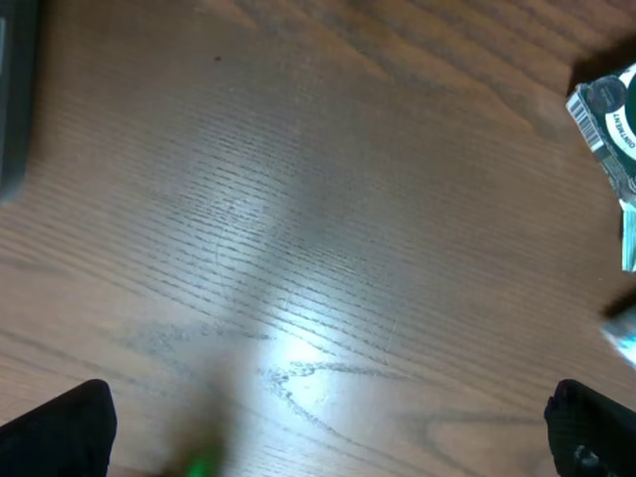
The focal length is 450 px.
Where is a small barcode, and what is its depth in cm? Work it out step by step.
Location: (575, 104)
Edges: (571, 98), (598, 148)
Apparent size = √((598 − 571)² + (148 − 98)²) = 57 px
Actual size ≈ 2.9 cm
Depth = focal length × actual size / apparent size = 450 × 2.9 / 57 = 22.9 cm
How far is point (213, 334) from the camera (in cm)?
30.6
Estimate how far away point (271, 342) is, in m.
0.307
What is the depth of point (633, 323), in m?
0.288
